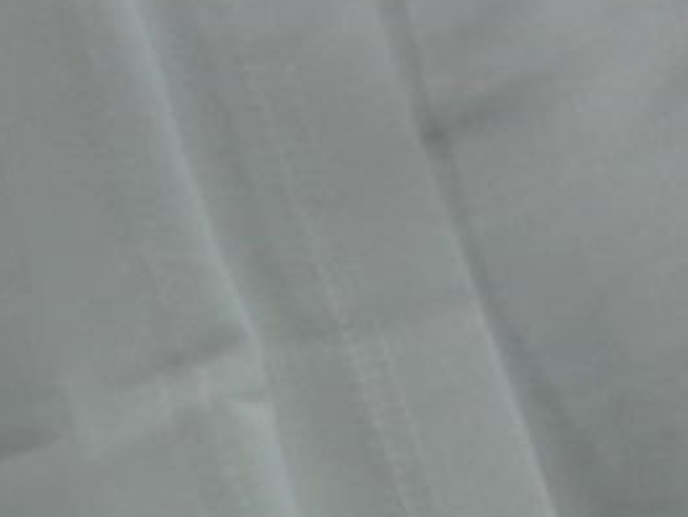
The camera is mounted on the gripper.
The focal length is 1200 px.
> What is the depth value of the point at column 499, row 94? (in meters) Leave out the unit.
0.187
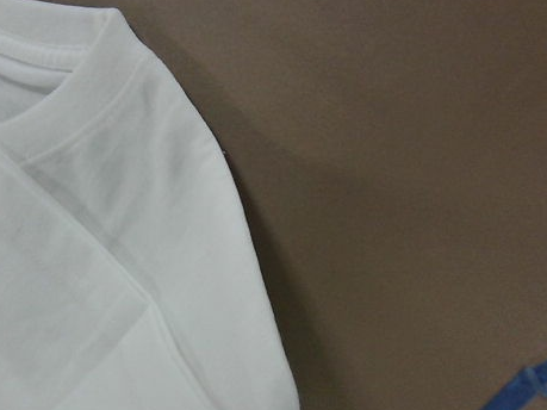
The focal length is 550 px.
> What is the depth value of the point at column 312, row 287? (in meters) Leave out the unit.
0.225
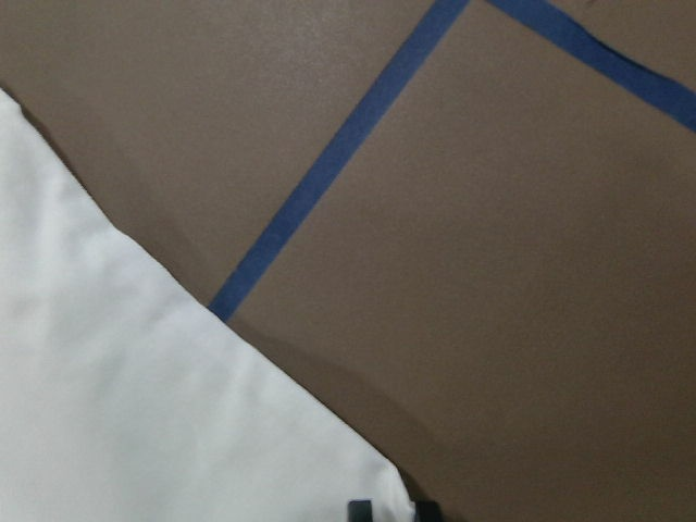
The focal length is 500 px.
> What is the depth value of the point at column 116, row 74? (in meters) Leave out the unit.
0.210
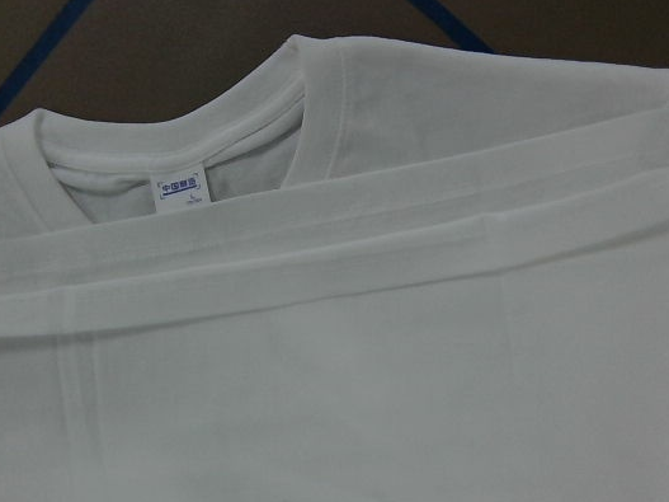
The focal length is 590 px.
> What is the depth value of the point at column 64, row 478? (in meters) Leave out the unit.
0.323
